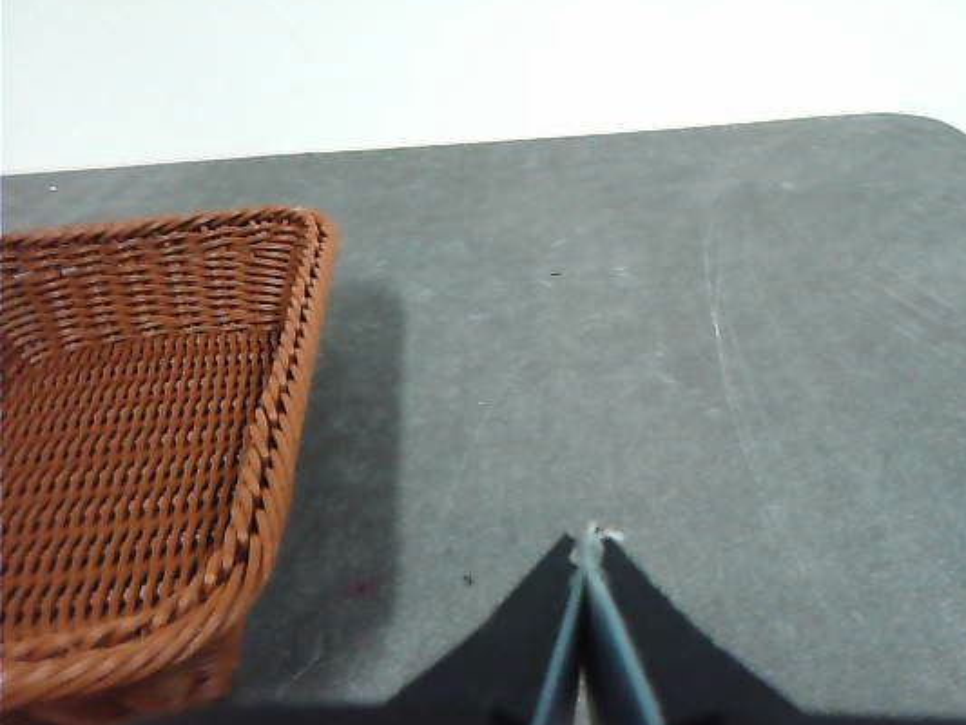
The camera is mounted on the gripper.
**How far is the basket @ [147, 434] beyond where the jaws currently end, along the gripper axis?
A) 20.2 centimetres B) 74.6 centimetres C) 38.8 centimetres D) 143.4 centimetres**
A

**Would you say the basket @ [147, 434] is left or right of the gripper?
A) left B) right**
A

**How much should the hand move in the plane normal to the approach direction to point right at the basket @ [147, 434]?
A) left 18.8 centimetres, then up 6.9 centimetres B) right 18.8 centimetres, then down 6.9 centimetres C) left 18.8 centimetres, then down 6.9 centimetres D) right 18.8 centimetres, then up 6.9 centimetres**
C

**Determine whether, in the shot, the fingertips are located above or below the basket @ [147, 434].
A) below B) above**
A

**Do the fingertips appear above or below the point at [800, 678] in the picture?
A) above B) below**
A

